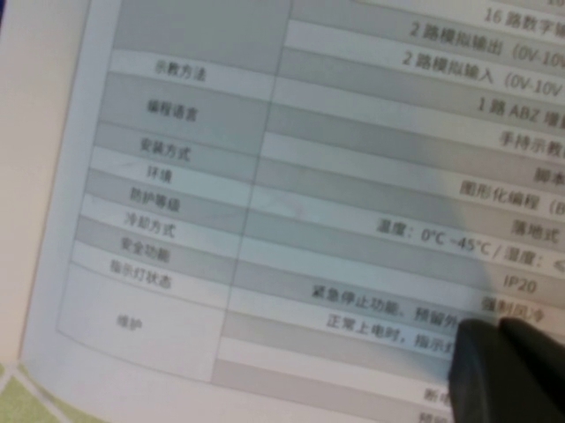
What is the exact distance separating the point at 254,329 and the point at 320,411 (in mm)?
24

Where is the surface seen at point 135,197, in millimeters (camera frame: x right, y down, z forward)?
(-35, -6, 130)

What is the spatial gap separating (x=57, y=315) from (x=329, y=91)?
8.9 centimetres

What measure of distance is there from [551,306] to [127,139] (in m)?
0.102

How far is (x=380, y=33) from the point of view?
115 millimetres

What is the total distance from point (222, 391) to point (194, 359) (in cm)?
1.0

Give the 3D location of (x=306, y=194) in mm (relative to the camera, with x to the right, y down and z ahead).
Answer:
(6, -7, 121)

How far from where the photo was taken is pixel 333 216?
0.120 meters

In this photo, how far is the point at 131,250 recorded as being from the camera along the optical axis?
0.132m

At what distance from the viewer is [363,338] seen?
0.122m

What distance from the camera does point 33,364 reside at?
0.144m

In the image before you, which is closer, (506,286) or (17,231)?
(506,286)

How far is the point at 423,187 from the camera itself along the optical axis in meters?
0.116

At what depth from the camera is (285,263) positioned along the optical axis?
12.4 centimetres

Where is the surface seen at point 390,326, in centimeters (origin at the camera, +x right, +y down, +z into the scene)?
(2.5, 2.3, 12.0)

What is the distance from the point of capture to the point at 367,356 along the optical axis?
122mm

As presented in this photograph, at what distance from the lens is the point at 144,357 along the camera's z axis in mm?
134

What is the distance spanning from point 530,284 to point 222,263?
68 mm

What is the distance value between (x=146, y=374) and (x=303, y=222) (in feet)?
0.182

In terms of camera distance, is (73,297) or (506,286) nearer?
(506,286)

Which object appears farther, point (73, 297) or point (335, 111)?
point (73, 297)
